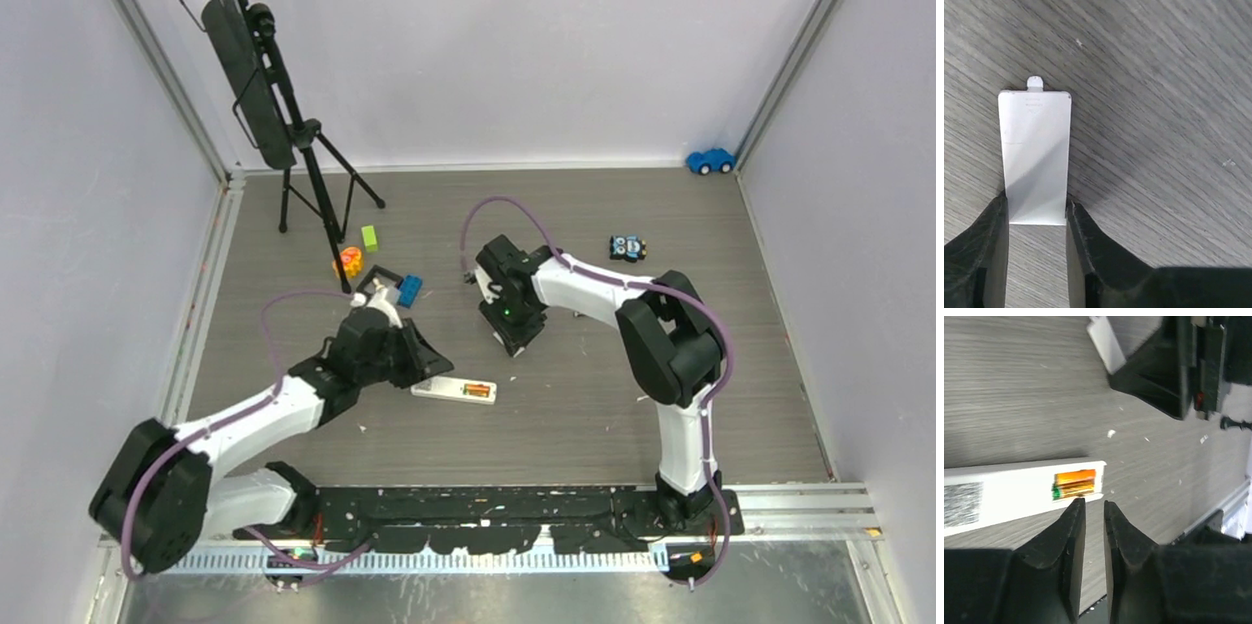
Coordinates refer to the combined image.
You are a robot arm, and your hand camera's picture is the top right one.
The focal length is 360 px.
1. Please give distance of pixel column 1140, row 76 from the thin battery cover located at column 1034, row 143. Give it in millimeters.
43 mm
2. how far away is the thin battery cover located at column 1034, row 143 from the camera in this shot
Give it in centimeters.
12.8 cm
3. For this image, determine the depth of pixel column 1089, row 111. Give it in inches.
4.9 in
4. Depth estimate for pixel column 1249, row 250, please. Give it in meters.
0.175 m
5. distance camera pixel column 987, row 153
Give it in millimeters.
131 mm
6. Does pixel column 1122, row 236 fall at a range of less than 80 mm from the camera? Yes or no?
No
